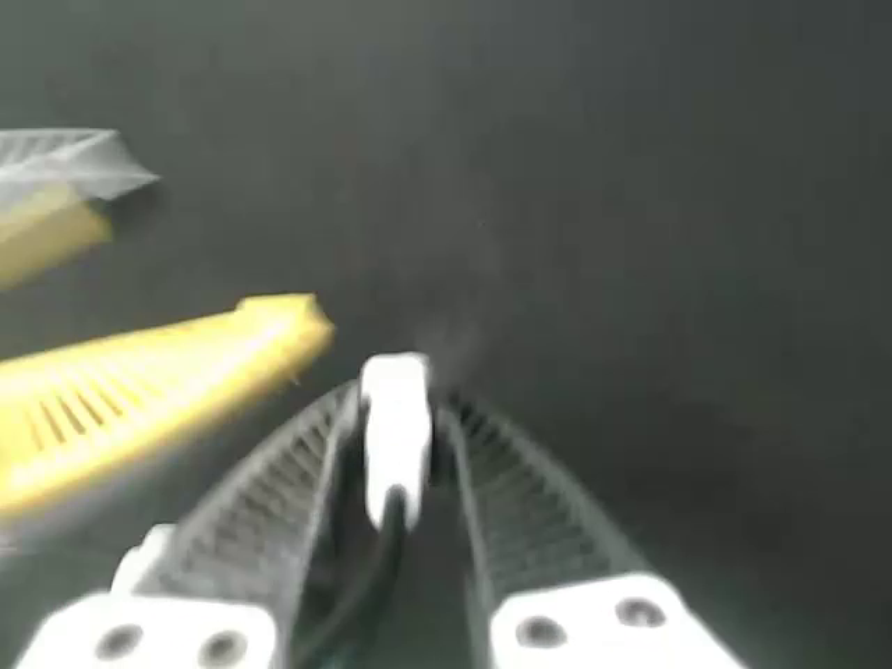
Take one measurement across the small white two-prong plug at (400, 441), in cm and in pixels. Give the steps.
Actual span ≈ 1.2 cm
Edge pixels: (364, 443), (431, 440)
Apparent span = sqrt((431 - 364)^2 + (443 - 440)^2) = 67 px
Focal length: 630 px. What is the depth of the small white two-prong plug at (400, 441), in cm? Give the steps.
Distance from the camera = focal length * actual span / apparent span = 630 * 1.2 / 67 = 11.3 cm
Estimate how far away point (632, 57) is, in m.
0.266
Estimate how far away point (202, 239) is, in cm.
26.2
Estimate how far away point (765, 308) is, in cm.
22.2
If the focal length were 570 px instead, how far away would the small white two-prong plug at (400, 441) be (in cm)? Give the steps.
Distance from the camera = focal length * actual span / apparent span = 570 * 1.2 / 67 = 10.2 cm
